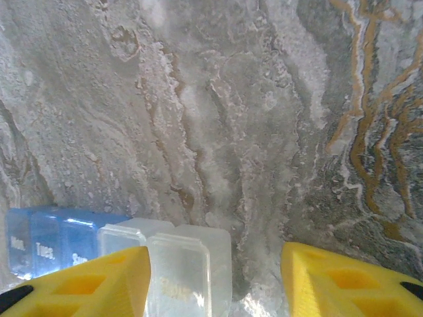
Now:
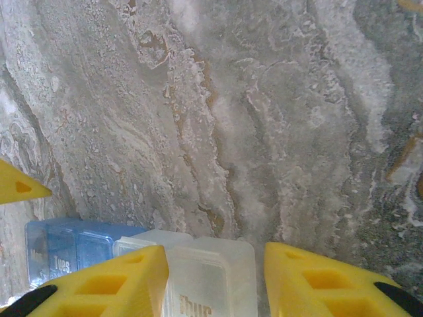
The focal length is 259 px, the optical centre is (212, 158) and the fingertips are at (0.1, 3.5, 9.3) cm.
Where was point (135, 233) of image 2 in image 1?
[118, 221]
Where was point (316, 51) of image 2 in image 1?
[267, 43]
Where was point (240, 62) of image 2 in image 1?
[204, 54]
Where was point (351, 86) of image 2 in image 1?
[297, 73]
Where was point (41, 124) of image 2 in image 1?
[16, 118]
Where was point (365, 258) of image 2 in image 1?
[312, 220]
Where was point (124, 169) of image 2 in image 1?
[100, 157]
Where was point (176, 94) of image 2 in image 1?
[148, 84]
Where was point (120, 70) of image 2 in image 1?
[94, 63]
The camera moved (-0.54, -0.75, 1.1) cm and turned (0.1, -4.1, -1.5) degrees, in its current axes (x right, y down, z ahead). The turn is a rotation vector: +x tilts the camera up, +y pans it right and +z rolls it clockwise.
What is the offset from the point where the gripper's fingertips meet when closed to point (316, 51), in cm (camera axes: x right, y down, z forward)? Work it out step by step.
Match in image 1: (267, 43)
Lens distortion: small
Without the rotation = (267, 43) rotated by (-0.1, 4.1, 1.5) degrees = (290, 43)
Parallax in x = 290 − 316 = -26 px
Pixels from centre = 290 − 212 = 78 px
Depth = (focal length × move right − pixels from centre × move ahead) ÷ parallax = (259 × (-0.54) − 78 × 1.1) ÷ (-26) = (-139.86 − 85.8) ÷ (-26) = -225.66 ÷ (-26) = 8.7 cm
Right of the camera = (x − centre x) × depth ÷ focal length = (316 − 212) × 8.7 ÷ 259 = 3.5 cm
Down from the camera = (y − centre y) × depth ÷ focal length = (51 − 158) × 8.7 ÷ 259 = -3.6 cm
From the fingertips = (right, down, depth) − fingertips = (3.5, -3.6, 8.7) − (0.1, 3.5, 9.3) = (3.4, -7.1, -0.6) cm
Between the fingers? no
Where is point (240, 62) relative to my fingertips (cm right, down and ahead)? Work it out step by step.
Match in image 1: (204, 54)
Lens distortion: small
Without the rotation = (204, 54) rotated by (-0.1, 4.1, 1.5) degrees = (225, 55)
Parallax in x = 225 − 240 = -15 px
Pixels from centre = 225 − 212 = 13 px
Depth = (focal length × move right − pixels from centre × move ahead) ÷ parallax = (259 × (-0.54) − 13 × 1.1) ÷ (-15) = (-139.86 − 14.3) ÷ (-15) = -154.16 ÷ (-15) = 10.3 cm
Right of the camera = (x − centre x) × depth ÷ focal length = (240 − 212) × 10.3 ÷ 259 = 1.1 cm
Down from the camera = (y − centre y) × depth ÷ focal length = (62 − 158) × 10.3 ÷ 259 = -3.8 cm
From the fingertips = (right, down, depth) − fingertips = (1.1, -3.8, 10.3) − (0.1, 3.5, 9.3) = (1.0, -7.3, 1.0) cm
Between the fingers? no
